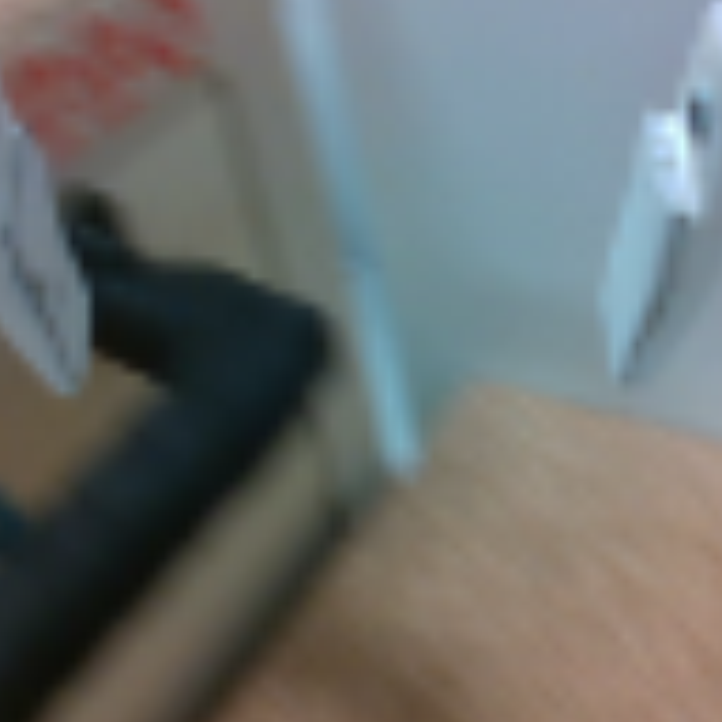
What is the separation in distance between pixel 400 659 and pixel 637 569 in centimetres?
8.9

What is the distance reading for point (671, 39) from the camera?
0.371 meters

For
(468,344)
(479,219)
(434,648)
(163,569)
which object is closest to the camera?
(163,569)

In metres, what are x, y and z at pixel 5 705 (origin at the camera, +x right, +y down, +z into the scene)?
(-0.065, 0.064, 0.224)

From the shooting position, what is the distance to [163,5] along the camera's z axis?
0.328 metres

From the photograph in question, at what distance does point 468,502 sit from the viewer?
0.452 m

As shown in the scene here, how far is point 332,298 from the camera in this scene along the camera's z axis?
1.414 ft

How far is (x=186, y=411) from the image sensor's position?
0.267 meters

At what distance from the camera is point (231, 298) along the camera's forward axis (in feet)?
0.975

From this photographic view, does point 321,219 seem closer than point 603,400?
Yes

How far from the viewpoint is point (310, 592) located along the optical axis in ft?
1.411

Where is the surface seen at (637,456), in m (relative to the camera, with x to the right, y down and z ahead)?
(0.107, 0.037, 0.458)

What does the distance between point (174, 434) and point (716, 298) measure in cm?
23.6

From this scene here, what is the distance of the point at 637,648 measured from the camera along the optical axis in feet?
1.279

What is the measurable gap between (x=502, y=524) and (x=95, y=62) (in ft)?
0.737

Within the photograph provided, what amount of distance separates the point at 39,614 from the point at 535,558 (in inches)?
9.10

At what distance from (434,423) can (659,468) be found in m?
0.117

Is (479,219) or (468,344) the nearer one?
(479,219)

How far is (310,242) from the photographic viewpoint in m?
0.411

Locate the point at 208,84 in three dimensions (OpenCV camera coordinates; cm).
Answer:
(-4.5, -8.2, 35.0)

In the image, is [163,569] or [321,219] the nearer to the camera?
[163,569]

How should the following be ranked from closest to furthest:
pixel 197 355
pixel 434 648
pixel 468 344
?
pixel 197 355 < pixel 434 648 < pixel 468 344

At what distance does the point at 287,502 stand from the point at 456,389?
4.56 inches
